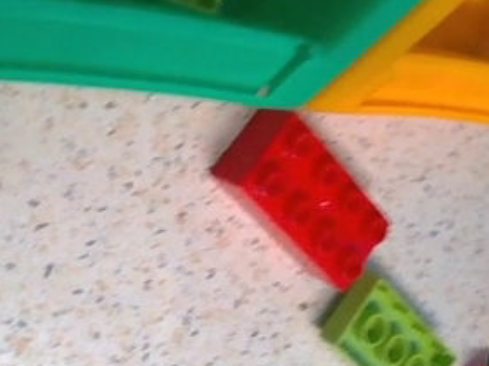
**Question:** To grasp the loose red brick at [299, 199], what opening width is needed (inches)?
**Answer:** Approximately 1.3 inches.

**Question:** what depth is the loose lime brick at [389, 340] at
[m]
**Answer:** 0.261 meters, roughly.

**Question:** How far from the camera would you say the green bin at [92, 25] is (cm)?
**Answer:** It's 15.6 centimeters away.

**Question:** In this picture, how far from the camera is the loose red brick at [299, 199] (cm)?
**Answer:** 22.2 centimeters.

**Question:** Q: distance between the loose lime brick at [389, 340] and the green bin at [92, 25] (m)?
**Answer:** approx 0.185 meters

